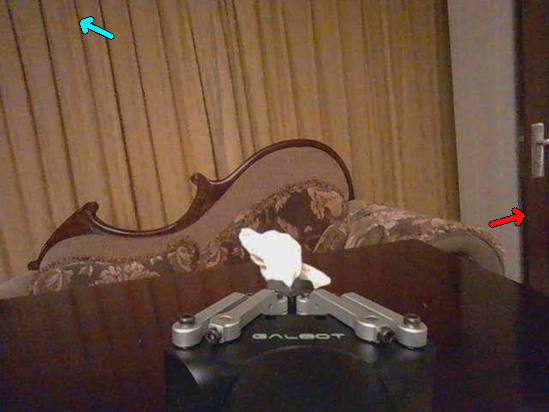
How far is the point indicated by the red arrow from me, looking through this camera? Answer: 1.60 m.
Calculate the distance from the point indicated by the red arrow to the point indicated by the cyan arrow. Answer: 2.70 m.
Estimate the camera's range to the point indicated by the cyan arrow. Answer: 2.07 m.
